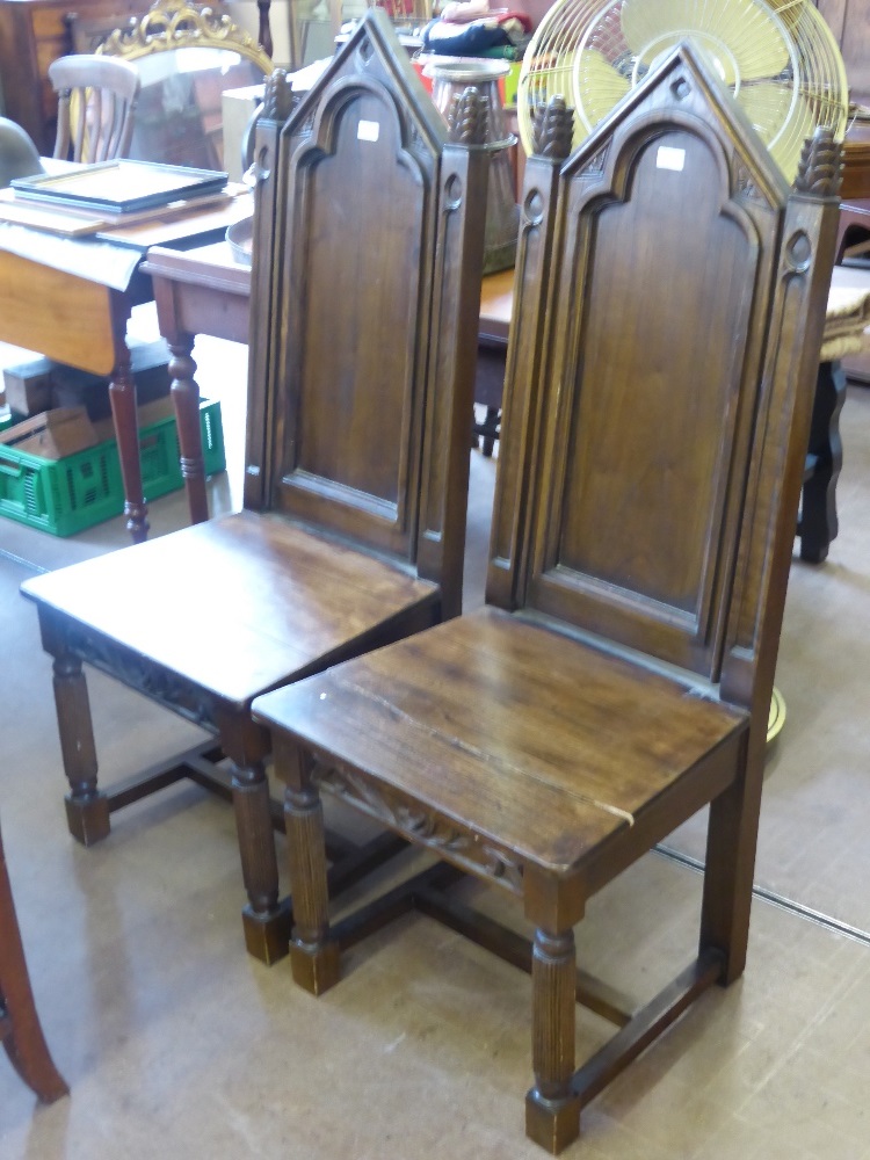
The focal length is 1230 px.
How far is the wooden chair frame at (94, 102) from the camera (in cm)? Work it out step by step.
Edges: (93, 54), (93, 163)
Real size: about 30.0 cm
Apparent size = 163 - 54 = 109 px
Distance from the camera = focal length * real size / apparent size = 1230 * 30.0 / 109 = 338.5 cm
